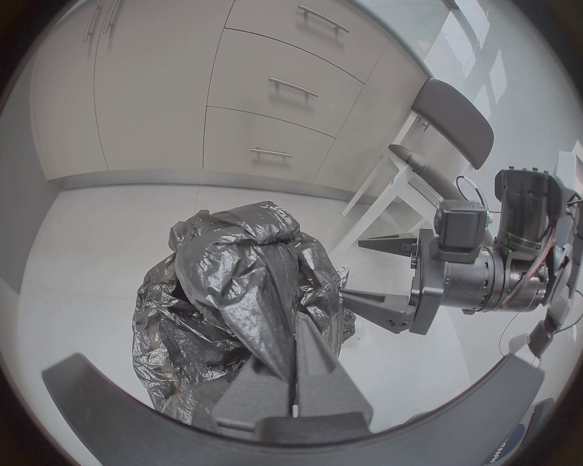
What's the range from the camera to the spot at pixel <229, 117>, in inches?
I'd say 15.0 inches.
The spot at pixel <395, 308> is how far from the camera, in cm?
That's 9.1 centimeters.
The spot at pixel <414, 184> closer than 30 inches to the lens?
yes
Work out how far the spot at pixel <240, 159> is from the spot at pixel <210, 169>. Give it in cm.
Somewhere around 11.8 centimeters.
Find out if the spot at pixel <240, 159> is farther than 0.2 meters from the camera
yes
